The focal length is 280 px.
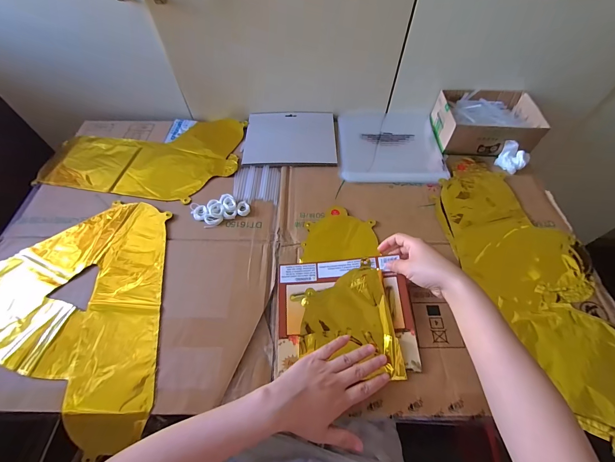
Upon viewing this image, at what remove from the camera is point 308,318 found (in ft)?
1.361

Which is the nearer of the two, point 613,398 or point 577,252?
point 613,398

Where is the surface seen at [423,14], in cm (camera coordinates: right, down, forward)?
(22.6, -42.3, 55.5)

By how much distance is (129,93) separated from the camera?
108.8 cm

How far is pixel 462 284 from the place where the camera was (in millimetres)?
339

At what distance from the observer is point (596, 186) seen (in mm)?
1086

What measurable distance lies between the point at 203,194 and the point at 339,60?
1.360 feet

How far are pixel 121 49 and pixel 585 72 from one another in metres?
1.351

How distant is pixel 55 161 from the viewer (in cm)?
61.5

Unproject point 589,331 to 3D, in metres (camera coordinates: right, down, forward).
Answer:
(0.403, 0.143, 0.405)

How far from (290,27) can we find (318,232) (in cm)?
42.6

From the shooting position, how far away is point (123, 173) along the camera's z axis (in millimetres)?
567

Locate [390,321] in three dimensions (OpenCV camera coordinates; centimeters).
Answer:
(11.9, 13.0, 40.7)

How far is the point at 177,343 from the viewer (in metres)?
0.399

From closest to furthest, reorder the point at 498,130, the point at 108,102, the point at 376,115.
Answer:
the point at 498,130, the point at 376,115, the point at 108,102

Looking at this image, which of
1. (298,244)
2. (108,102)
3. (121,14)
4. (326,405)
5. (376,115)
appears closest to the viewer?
(326,405)

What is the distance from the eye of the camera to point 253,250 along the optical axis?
0.477m

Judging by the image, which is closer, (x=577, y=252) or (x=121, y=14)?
(x=577, y=252)

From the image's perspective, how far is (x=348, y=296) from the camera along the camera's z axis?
42.7 cm

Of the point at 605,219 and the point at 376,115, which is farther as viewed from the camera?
the point at 605,219

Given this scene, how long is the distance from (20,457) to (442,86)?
109.3cm

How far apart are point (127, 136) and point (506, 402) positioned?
2.644 feet

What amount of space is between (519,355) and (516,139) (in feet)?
1.503
